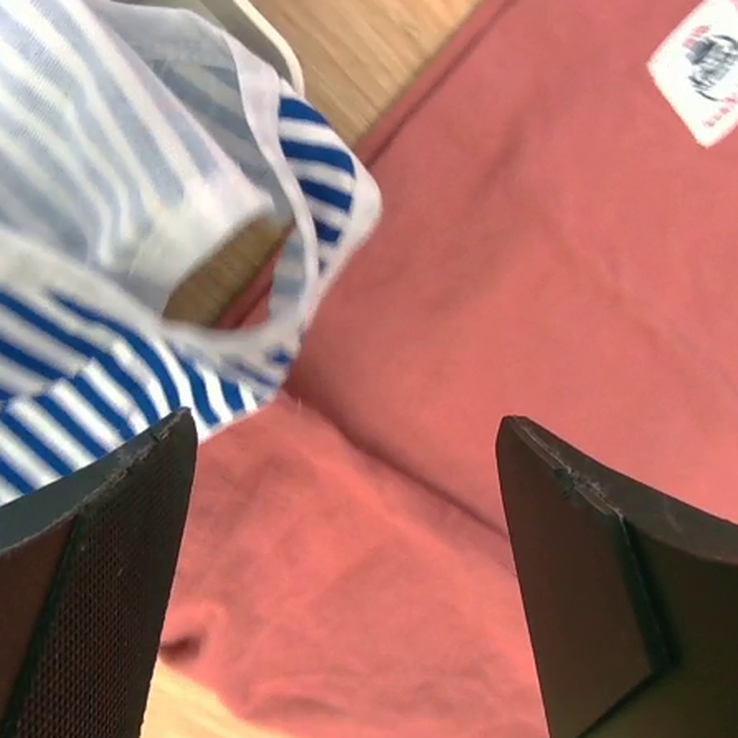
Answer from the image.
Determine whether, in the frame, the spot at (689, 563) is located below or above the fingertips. Below
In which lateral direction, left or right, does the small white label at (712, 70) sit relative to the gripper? Right
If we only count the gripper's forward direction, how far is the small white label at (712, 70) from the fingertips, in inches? 6.1 in
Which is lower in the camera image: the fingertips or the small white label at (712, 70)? The fingertips
